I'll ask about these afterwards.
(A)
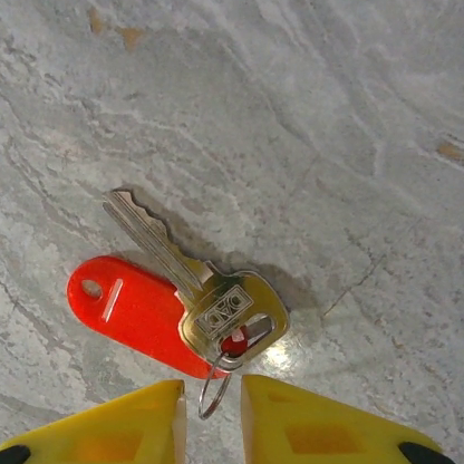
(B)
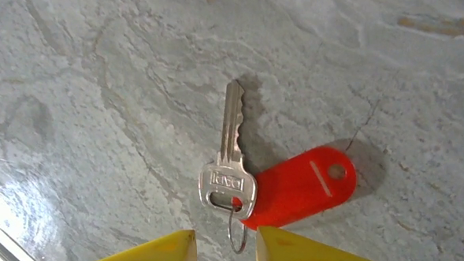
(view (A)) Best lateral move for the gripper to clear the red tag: right.
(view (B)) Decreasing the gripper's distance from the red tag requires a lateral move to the right.
